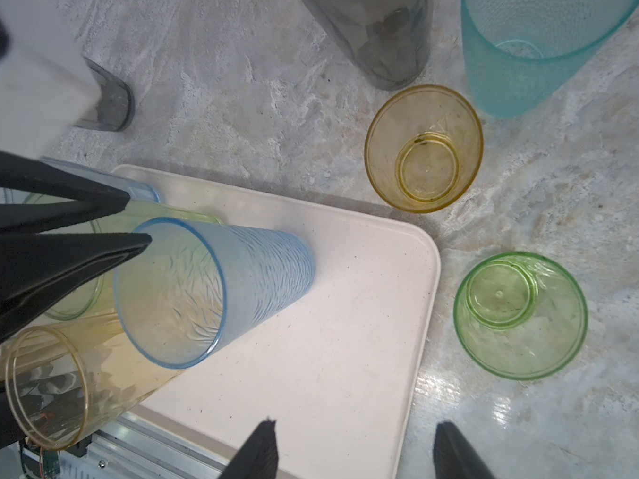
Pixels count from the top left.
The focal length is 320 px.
Vertically, in the tool's frame, how far is it from the tool tip's line to the tall ribbed blue tumbler seen at (x=514, y=64)? up: 9.8 centimetres
Sideways adjustment for the tall ribbed blue tumbler seen at (x=514, y=64)? right: 7.4 centimetres
Along the line the hand is pointing, how far ahead of the fingertips does the tall ribbed blue tumbler seen at (x=514, y=64) lie? 11.8 centimetres
